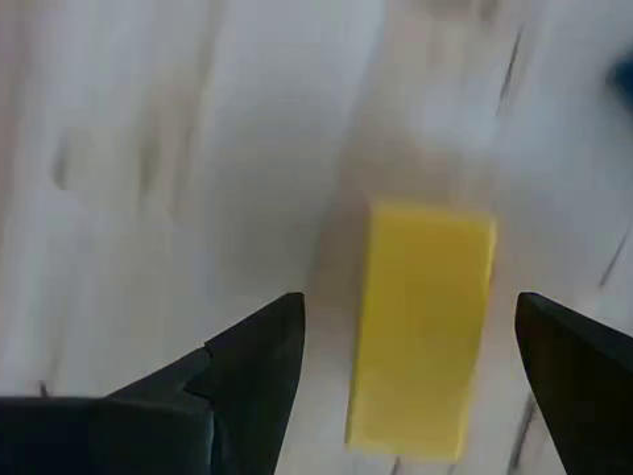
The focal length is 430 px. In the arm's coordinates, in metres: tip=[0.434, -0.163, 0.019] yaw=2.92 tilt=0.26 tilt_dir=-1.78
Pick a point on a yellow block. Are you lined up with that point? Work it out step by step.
Yellow block: at (422, 331)
Going straight down, the gripper lands at: (410, 311)
Error right in the picture ≈ 0.002 m
Error up in the picture ≈ -0.003 m
Picture right, in the arm's axes = (cos(yaw), sin(yaw)) = (cos(2.92), sin(2.92)) = (-0.976, 0.220)
Picture up, in the arm's axes = (-sin(yaw), cos(yaw)) = (-0.220, -0.976)
Move = error right × picture right + error up × picture up = 0.002 × (-0.976, 0.220) + (-0.003) × (-0.220, -0.976) = (-0.001, 0.003) m
New position = tip + move = (0.434, -0.163) + (-0.001, 0.003) = (0.433, -0.160) m
Length of the move = √((-0.001)² + 0.003²) = 0.003 m
Lined up (within 0.02 m)? 0.003 < 0.02, so yes
